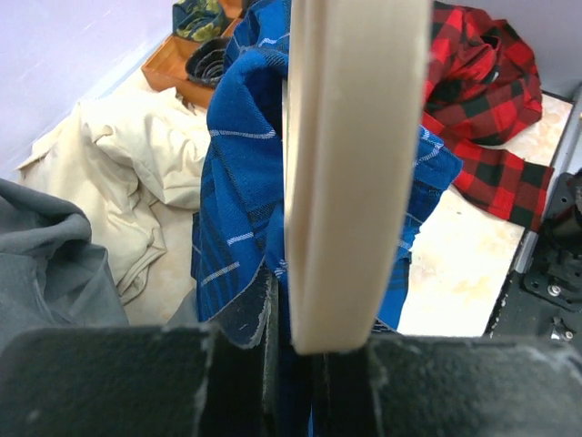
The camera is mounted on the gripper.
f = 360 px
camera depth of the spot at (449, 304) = 448 mm
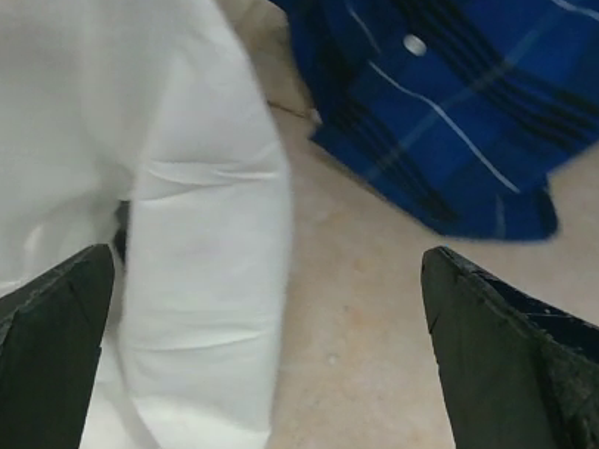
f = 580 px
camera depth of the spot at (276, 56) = 561 mm
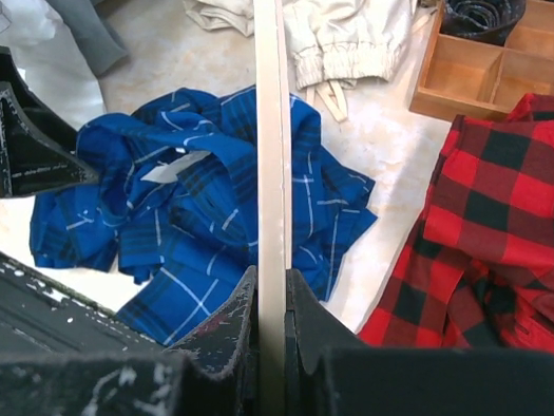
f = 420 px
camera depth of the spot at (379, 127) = 534 mm
